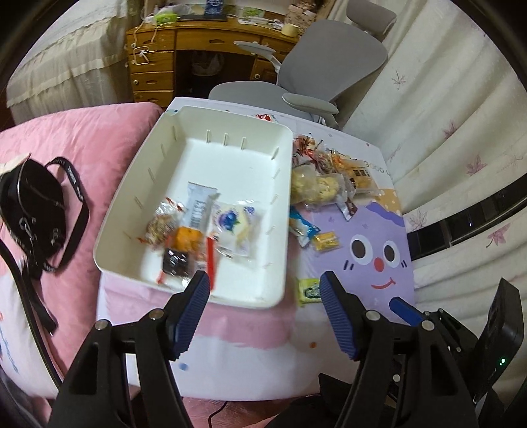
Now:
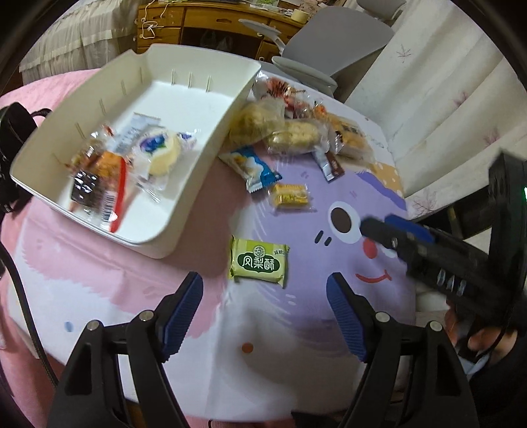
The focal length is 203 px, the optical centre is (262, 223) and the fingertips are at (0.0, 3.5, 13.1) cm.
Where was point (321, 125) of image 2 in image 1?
[339, 176]
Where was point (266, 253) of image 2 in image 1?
[317, 285]
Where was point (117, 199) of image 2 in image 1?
[208, 267]
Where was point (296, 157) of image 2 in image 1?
[324, 206]
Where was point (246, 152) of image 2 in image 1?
[293, 214]
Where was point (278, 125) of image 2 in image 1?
[312, 187]
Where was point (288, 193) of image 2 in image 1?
[325, 241]
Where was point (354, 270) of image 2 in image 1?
[369, 283]
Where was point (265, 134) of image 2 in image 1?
[304, 197]
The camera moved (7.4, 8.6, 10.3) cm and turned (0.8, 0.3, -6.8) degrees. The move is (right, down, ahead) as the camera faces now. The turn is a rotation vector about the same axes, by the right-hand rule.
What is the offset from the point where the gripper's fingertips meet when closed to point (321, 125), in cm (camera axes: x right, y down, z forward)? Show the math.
Match in image 1: (339, 176)
Lens distortion: too large to triangulate
Estimated depth ≈ 29.0 cm
Right of the camera ≈ 9.6 cm
Down from the camera ≈ -15.8 cm
Offset = (right, down, depth) − fingertips = (9.6, -15.8, 29.0) − (0.0, 3.5, 13.1) = (9.6, -19.3, 15.9) cm
Between the fingers? no
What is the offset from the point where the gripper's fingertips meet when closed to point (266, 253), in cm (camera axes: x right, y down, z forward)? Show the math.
Match in image 1: (317, 285)
Lens distortion: too large to triangulate
Estimated depth ≈ 21.0 cm
Right of the camera = (x − centre x) × depth / focal length = (266 − 262) × 21.0 / 203 = 0.4 cm
Down from the camera = (y − centre y) × depth / focal length = (253 − 223) × 21.0 / 203 = 3.1 cm
Offset = (right, down, depth) − fingertips = (0.4, 3.1, 21.0) − (0.0, 3.5, 13.1) = (0.4, -0.4, 7.9) cm
Between the fingers? no
